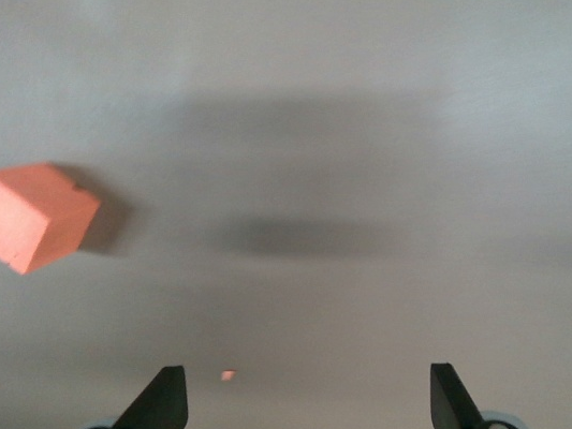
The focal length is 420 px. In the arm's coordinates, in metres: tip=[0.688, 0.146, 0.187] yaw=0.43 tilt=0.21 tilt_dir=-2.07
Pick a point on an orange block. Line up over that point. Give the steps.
Orange block: at (41, 215)
Where the gripper would land: (360, 234)
Gap right in the image ~ -0.242 m
Gap up in the image ~ 0.027 m
Image right, in the arm's axes = (cos(yaw), sin(yaw)) = (cos(0.43), sin(0.43)) = (0.909, 0.417)
Image up, in the arm's axes = (-sin(yaw), cos(yaw)) = (-0.417, 0.909)
Move = gap right * image right + gap up * image up = -0.242 * (0.909, 0.417) + 0.027 * (-0.417, 0.909) = (-0.231, -0.076) m
Goal = tip + move = (0.688, 0.146) + (-0.231, -0.076) = (0.457, 0.070) m
Length of the move = sqrt((-0.231)**2 + (-0.076)**2) = 0.243 m
Already lined up (within 0.02 m)? 0.243 >= 0.02, so no
